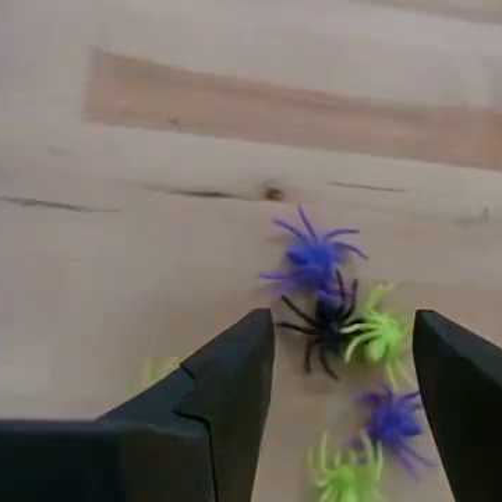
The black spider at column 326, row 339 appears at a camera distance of 6 inches.
